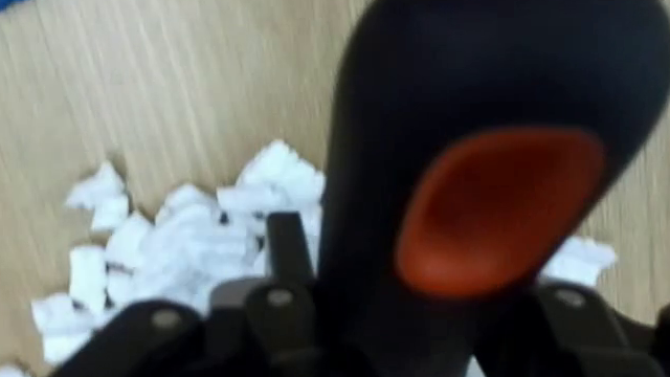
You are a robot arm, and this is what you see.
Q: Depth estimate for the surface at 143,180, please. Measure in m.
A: 0.302 m
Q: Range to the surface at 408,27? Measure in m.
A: 0.087 m
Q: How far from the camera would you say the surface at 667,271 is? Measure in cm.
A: 34.4 cm
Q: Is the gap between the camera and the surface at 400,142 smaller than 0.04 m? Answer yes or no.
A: No
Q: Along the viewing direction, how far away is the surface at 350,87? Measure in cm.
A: 9.6 cm
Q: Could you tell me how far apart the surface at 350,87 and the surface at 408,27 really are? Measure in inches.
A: 0.5 in
